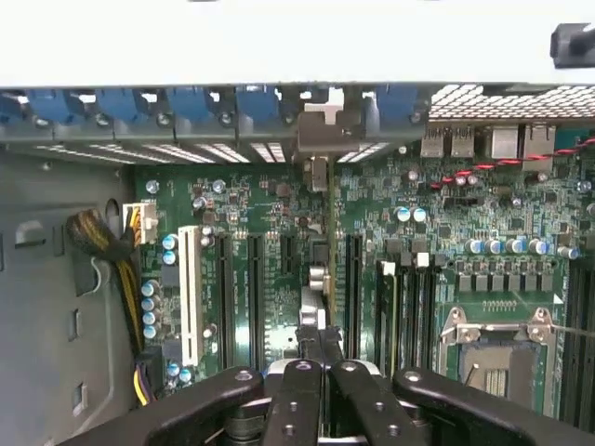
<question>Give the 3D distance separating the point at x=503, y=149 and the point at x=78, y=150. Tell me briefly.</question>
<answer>209 mm or so.</answer>
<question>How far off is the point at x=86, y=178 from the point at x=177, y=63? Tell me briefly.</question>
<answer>Roughly 137 mm in a straight line.</answer>
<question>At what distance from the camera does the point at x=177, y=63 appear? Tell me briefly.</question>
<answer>I'd say 77 mm.</answer>
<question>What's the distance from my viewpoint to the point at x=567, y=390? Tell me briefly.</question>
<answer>Depth: 239 mm.</answer>
